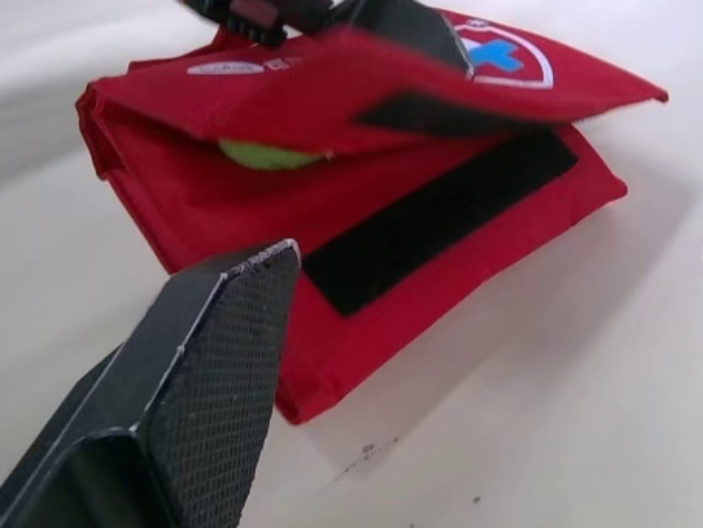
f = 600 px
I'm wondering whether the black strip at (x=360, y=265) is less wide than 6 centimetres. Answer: yes
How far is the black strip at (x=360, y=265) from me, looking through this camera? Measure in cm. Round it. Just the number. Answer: 20
